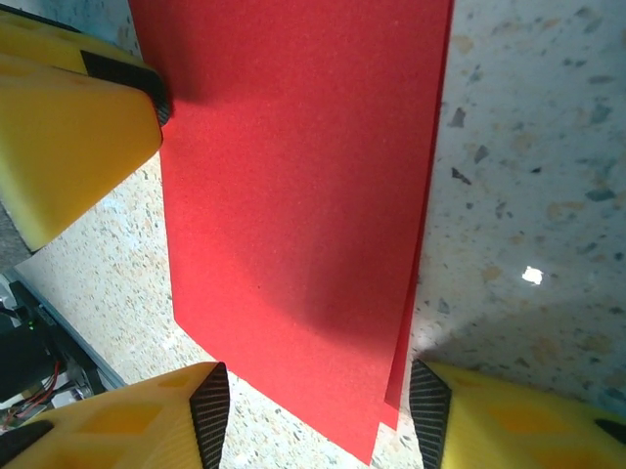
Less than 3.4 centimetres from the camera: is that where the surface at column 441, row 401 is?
no
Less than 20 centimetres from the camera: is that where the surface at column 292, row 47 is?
yes
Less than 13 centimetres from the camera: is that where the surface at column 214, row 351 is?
no
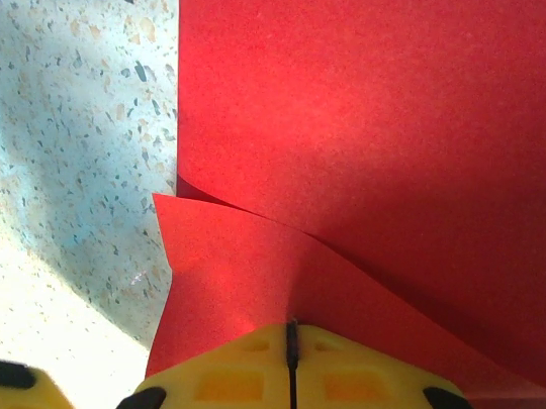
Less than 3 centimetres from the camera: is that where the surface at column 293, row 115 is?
no
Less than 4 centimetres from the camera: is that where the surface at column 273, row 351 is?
no
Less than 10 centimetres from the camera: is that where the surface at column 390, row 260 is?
yes
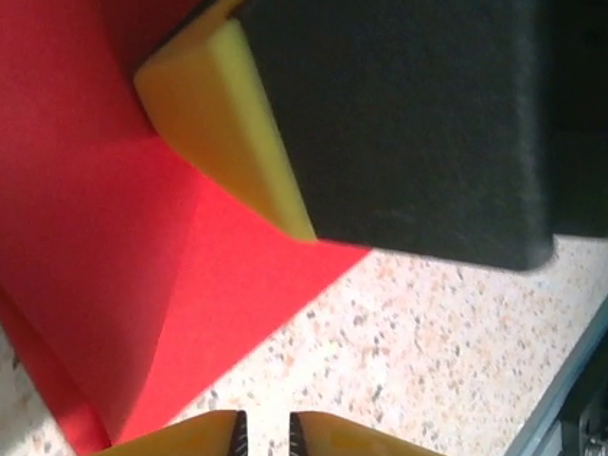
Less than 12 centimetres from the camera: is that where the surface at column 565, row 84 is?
yes
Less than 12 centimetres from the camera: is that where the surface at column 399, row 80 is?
yes
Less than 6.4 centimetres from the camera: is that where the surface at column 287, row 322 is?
no
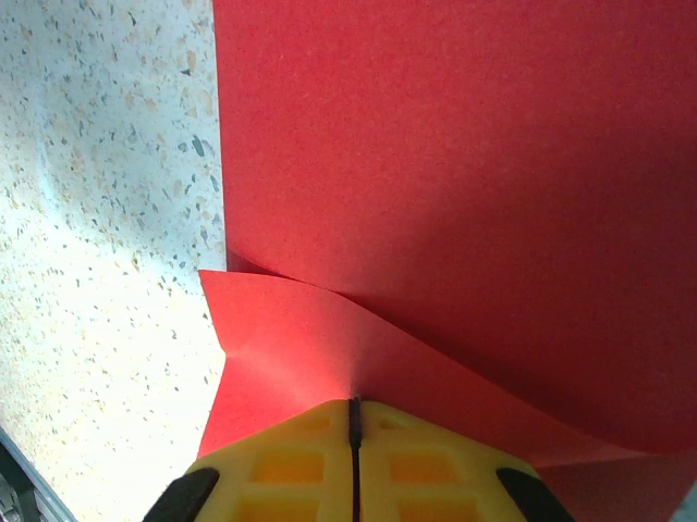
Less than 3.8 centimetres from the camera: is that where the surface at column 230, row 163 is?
no
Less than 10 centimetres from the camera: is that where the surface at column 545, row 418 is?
yes
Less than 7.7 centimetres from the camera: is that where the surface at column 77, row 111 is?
no
